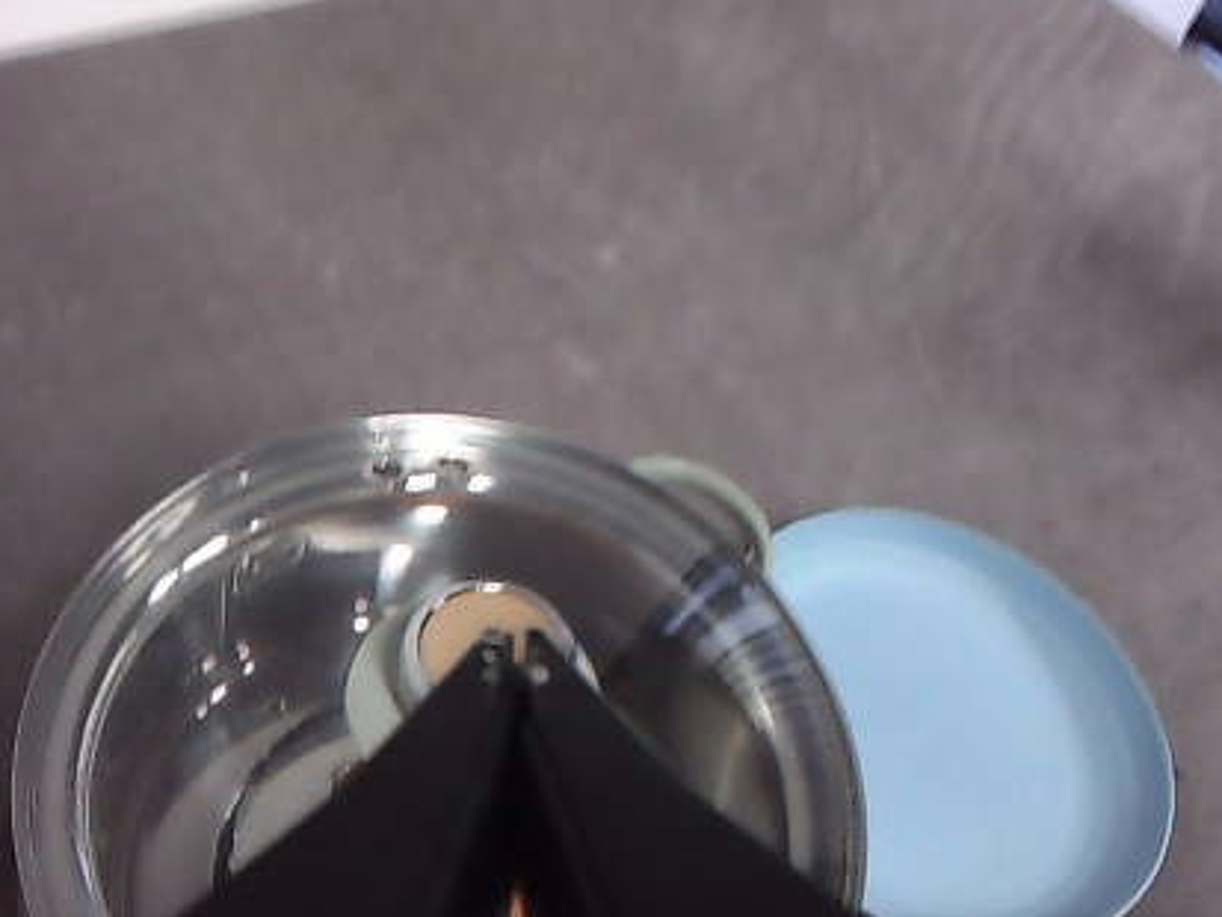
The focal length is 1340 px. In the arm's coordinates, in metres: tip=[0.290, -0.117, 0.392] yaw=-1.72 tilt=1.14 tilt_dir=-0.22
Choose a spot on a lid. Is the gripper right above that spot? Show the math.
Lid: at (282, 670)
Going straight down, the gripper lands: below the image
Error right in the image: about -0.039 m
Error up in the image: about 0.183 m
Image right, in the arm's axes = (cos(yaw), sin(yaw)) = (cos(-1.72), sin(-1.72)) = (-0.149, -0.989)
Image up, in the arm's axes = (-sin(yaw), cos(yaw)) = (0.989, -0.149)
Move = error right * image right + error up * image up = -0.039 * (-0.149, -0.989) + 0.183 * (0.989, -0.149) = (0.187, 0.011) m
New position = tip + move = (0.290, -0.117) + (0.187, 0.011) = (0.477, -0.106) m
Distance to move = sqrt(0.187^2 + 0.011^2) = 0.187 m
Lined up (within 0.02 m)? 0.187 >= 0.02, so no
